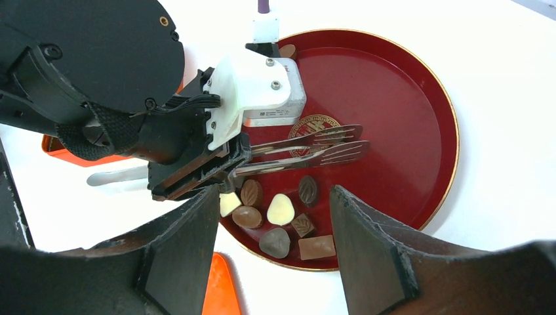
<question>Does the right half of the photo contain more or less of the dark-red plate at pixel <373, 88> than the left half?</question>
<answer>more</answer>
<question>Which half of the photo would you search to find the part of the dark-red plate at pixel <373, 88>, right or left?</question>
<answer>right</answer>
